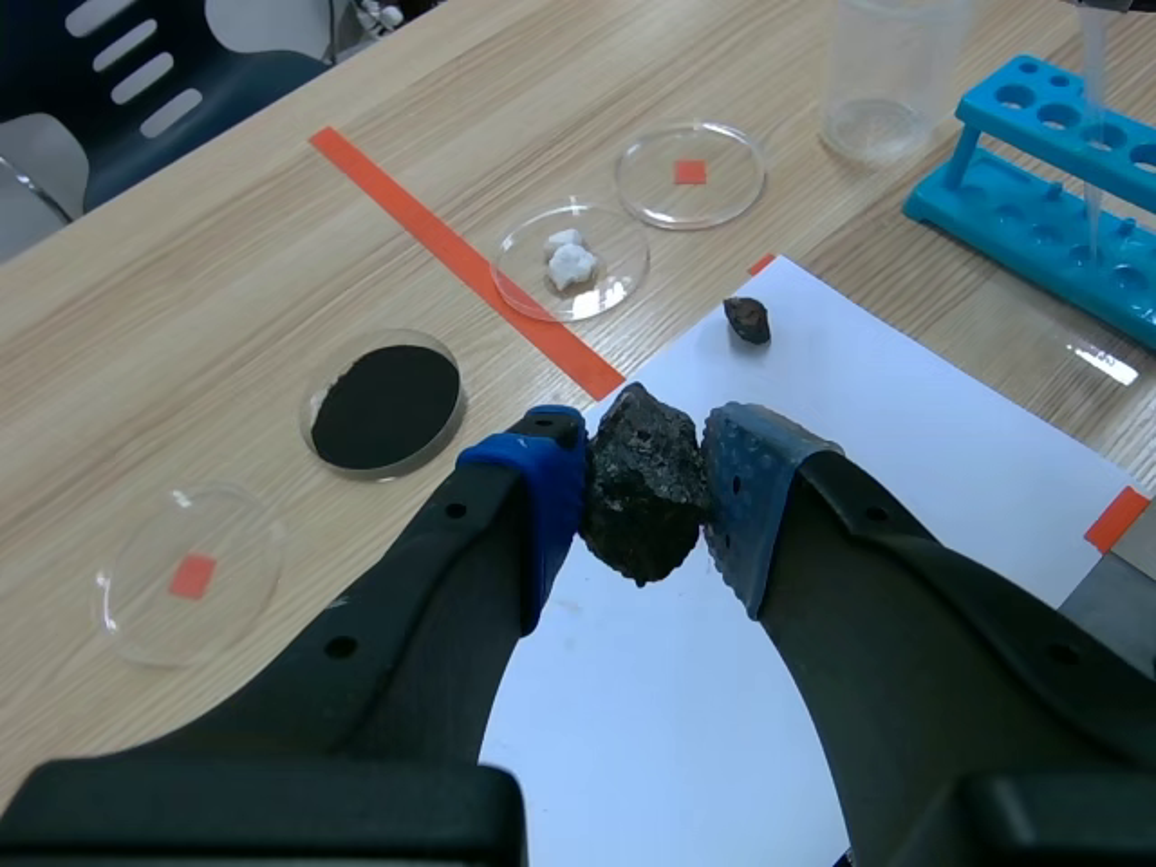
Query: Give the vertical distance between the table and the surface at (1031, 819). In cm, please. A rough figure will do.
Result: around 24 cm
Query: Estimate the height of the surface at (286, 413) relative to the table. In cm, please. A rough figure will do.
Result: around 0 cm
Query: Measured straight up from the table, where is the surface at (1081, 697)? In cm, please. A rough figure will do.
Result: around 22 cm
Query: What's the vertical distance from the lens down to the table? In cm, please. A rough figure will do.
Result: around 30 cm
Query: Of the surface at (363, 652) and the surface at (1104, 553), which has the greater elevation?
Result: the surface at (363, 652)
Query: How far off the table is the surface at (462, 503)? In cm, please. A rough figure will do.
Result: around 21 cm
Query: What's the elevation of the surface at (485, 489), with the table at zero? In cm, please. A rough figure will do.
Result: around 21 cm
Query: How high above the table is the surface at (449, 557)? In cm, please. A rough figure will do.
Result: around 22 cm
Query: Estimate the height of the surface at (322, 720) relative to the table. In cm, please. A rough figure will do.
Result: around 23 cm
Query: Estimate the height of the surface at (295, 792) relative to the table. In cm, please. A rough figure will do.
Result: around 25 cm
